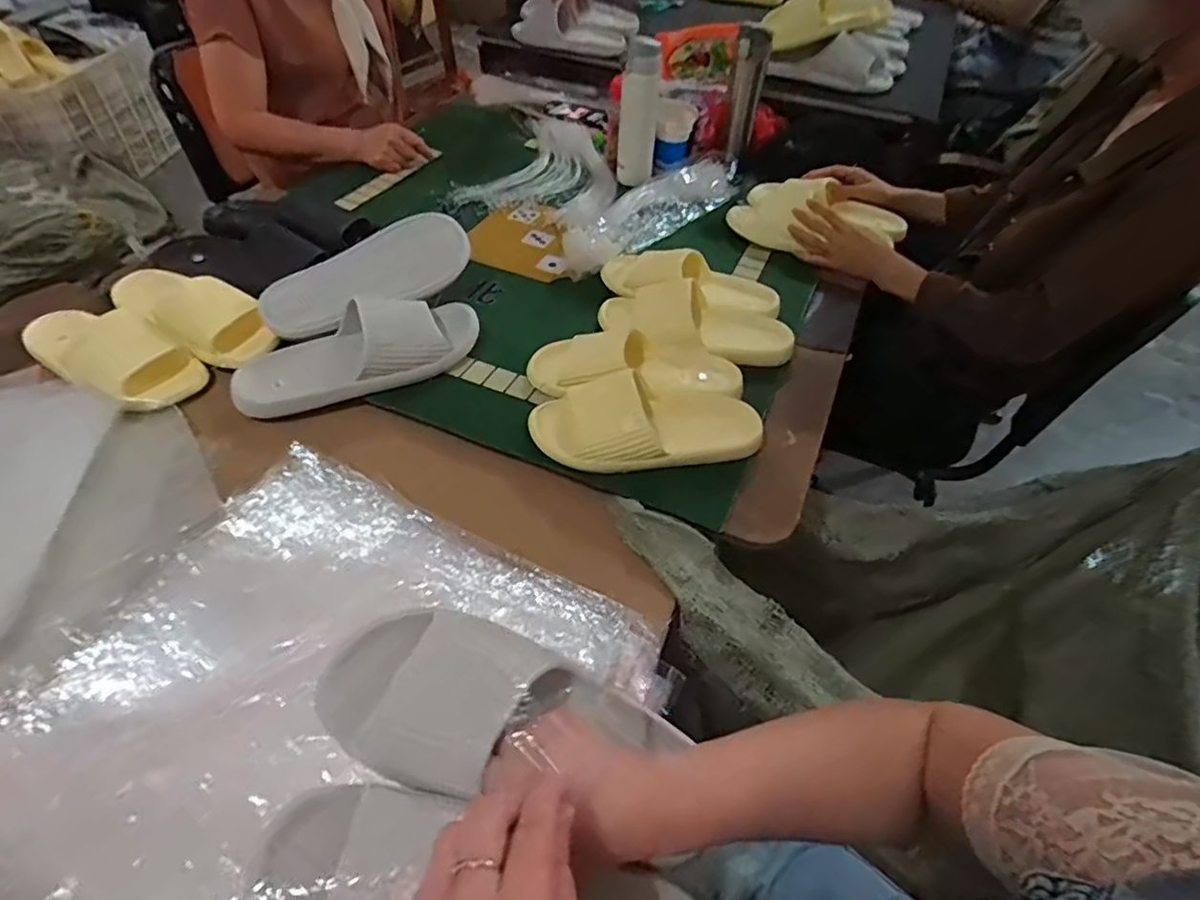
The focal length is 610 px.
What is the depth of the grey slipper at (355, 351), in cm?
73.4
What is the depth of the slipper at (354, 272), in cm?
81.7
